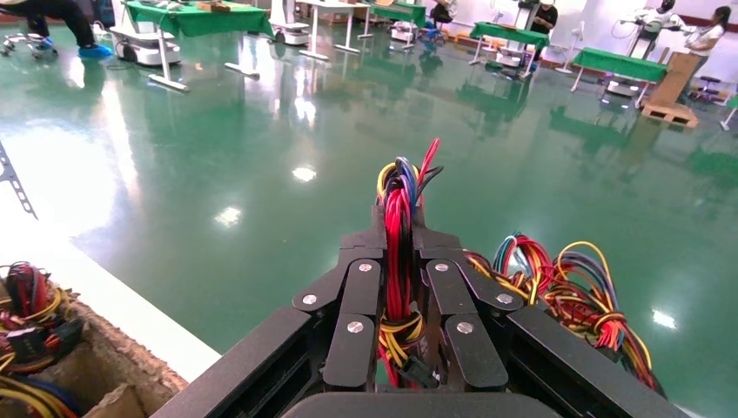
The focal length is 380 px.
The surface at (19, 242) and the surface at (46, 299): which one is nearer to the camera?
Options: the surface at (19, 242) | the surface at (46, 299)
Answer:
the surface at (46, 299)
Depth estimate for the surface at (68, 374), please.
Options: 0.703 m | 0.319 m | 1.043 m | 0.473 m
Answer:
0.319 m
how far away is the surface at (130, 339) from the camera in this shot
Options: 1.712 m | 0.559 m | 0.978 m | 0.319 m
Answer:
0.319 m
